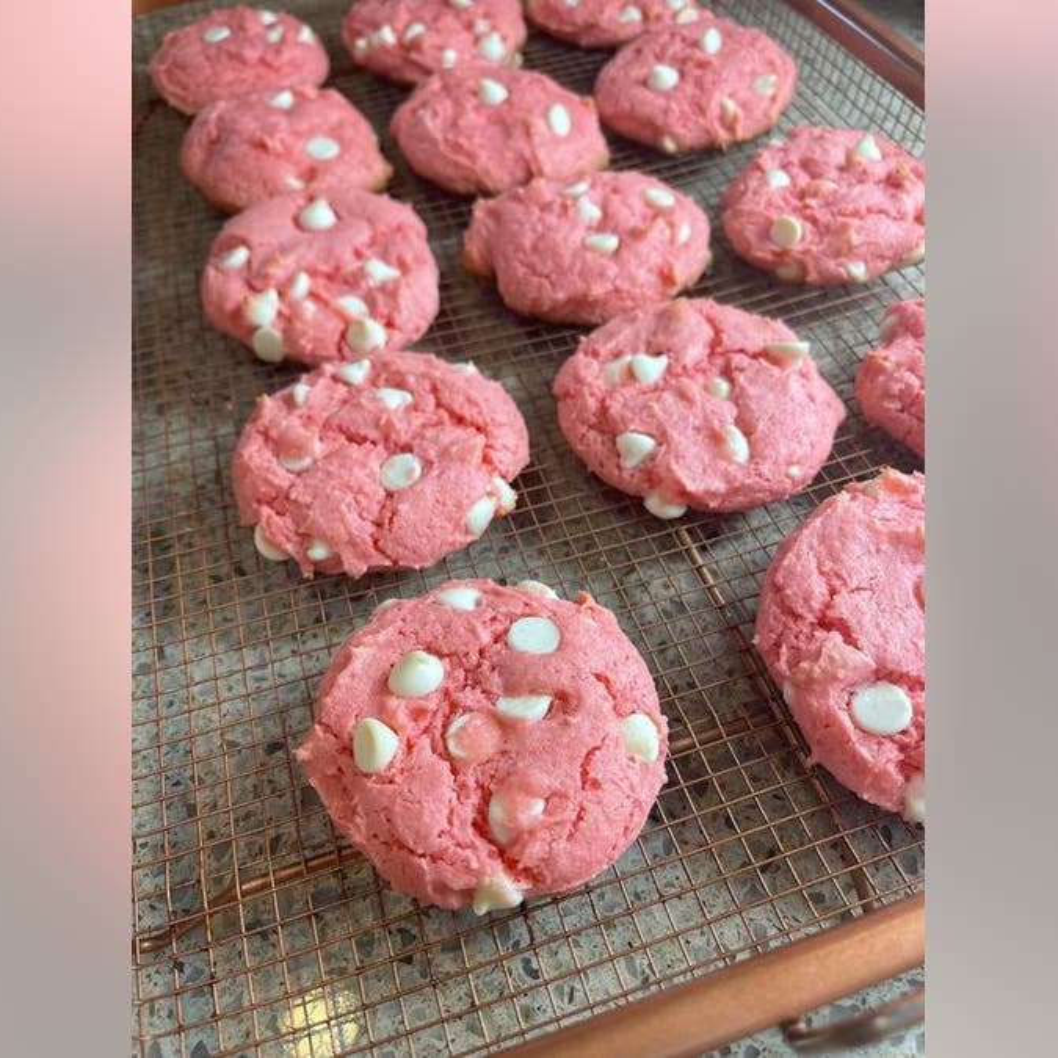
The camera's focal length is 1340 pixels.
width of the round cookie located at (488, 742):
70 millimetres
